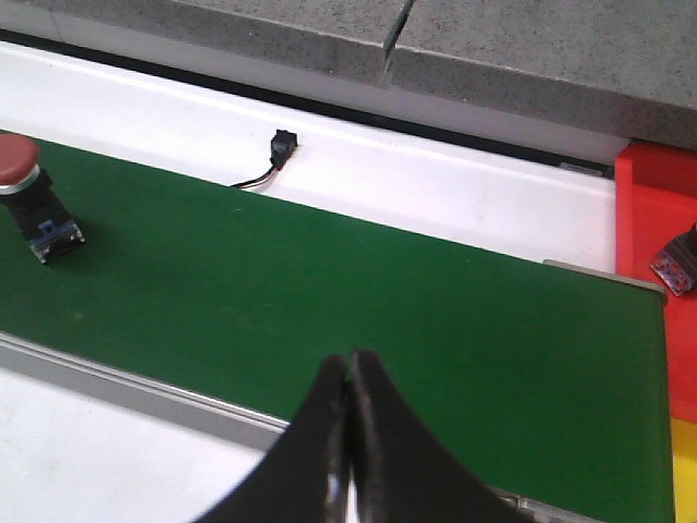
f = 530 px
> Left or right of the gripper: the red button at 17,149?
A) right
B) left
B) left
> How far to go forward till I'm level with the red button at 17,149?
A) 200 millimeters
B) 305 millimeters
A) 200 millimeters
> Using the camera on the wrist, should the hand be nudged up or down to point right at the red button at 17,149?
A) up
B) down
A) up
